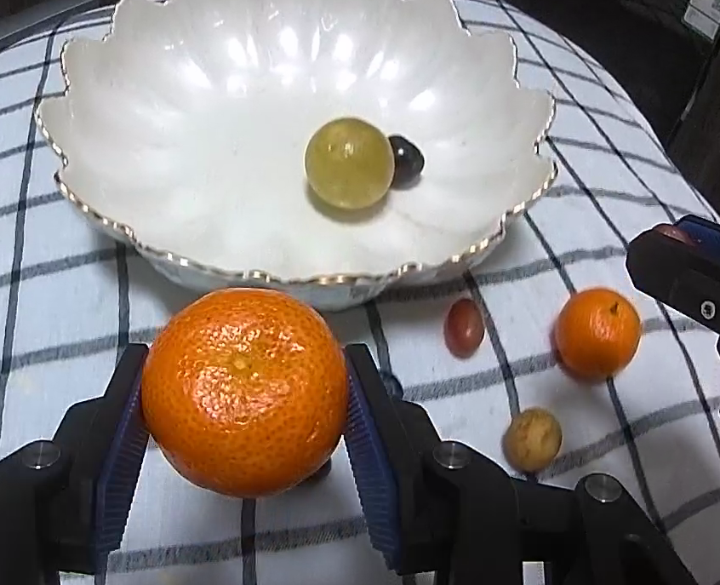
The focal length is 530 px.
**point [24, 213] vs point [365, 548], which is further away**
Point [24, 213].

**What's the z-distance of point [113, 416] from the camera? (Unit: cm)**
Around 8.5 cm.

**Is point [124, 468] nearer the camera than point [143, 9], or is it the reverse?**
Point [124, 468].

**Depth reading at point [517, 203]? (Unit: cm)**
Around 24.4 cm.

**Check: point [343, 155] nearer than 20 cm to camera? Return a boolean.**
False

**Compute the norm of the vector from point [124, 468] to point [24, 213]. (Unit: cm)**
Around 24.2 cm.

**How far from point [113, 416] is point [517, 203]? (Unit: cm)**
Around 20.9 cm.

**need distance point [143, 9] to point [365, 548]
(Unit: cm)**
Around 33.9 cm.

